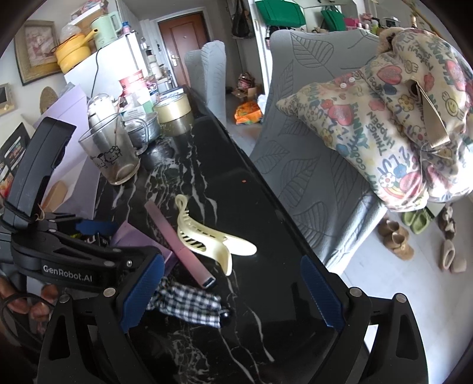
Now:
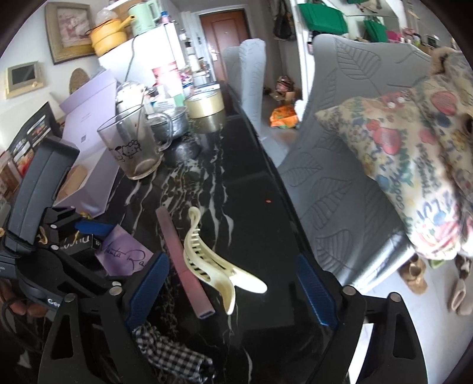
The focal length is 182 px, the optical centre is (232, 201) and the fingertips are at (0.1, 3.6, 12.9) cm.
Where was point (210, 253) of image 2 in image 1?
[202, 227]
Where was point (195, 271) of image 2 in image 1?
[191, 246]
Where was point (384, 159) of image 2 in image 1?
[340, 130]
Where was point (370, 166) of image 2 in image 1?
[329, 138]
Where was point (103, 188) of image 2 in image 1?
[89, 196]
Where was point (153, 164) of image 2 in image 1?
[133, 168]
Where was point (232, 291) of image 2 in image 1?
[228, 254]
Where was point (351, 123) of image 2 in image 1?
[308, 106]
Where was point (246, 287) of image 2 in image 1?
[238, 253]
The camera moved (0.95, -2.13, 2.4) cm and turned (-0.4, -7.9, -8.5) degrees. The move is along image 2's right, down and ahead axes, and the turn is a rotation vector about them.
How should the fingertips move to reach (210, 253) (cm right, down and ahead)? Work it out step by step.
Match in image 1: (202, 227)
Lens distortion: too large to triangulate
Estimated depth ≈ 13.5 cm
Right of the camera ≈ -1.7 cm
Down from the camera ≈ 4.0 cm
Offset = (right, down, depth) - fingertips = (-1.7, 4.0, 13.5) - (0.1, 3.6, 12.9) = (-1.8, 0.4, 0.6) cm
Would the fingertips close on that exact spot? yes
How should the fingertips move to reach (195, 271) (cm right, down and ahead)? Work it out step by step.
Match in image 1: (191, 246)
Lens distortion: too large to triangulate
Estimated depth ≈ 13.5 cm
Right of the camera ≈ -3.0 cm
Down from the camera ≈ 5.5 cm
Offset = (right, down, depth) - fingertips = (-3.0, 5.5, 13.5) - (0.1, 3.6, 12.9) = (-3.1, 1.9, 0.6) cm
Would the fingertips close on that exact spot? no
